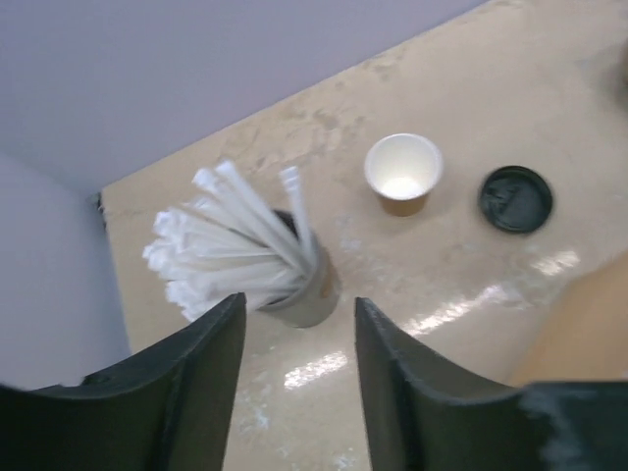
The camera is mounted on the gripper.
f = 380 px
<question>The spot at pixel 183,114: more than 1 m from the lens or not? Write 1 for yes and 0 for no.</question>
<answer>0</answer>
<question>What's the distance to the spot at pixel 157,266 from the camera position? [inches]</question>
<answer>It's roughly 12.2 in from the lens.</answer>
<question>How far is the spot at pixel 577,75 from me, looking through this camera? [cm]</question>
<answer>It's 54.5 cm away.</answer>
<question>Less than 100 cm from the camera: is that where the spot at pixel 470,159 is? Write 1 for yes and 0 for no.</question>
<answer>1</answer>
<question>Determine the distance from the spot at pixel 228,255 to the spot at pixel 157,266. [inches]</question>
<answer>About 2.4 in apart.</answer>
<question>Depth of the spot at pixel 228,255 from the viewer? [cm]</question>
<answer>Around 34.6 cm.</answer>
